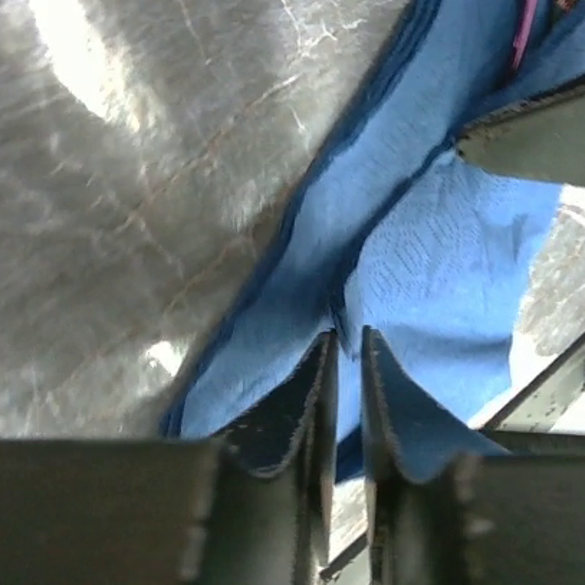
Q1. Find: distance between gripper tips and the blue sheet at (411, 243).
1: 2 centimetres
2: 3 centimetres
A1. 2

